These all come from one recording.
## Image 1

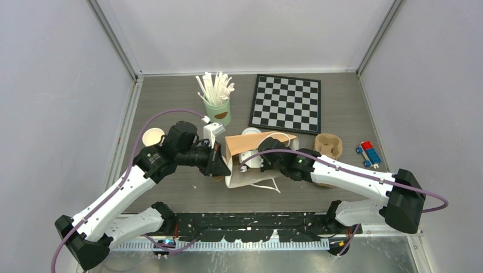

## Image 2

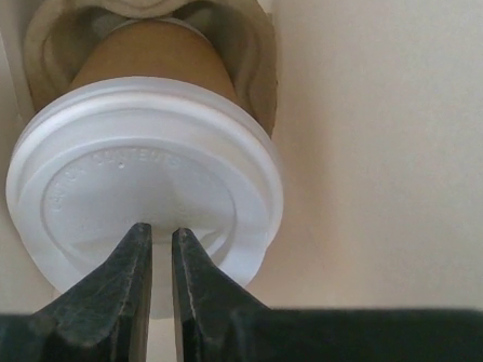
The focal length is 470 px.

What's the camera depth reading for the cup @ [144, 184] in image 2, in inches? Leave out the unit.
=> 5.7
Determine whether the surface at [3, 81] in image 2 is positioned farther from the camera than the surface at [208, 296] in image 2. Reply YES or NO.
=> YES.
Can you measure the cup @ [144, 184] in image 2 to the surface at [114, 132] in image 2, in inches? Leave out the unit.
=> 0.8
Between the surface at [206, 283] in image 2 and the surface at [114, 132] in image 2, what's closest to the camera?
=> surface at [206, 283] in image 2
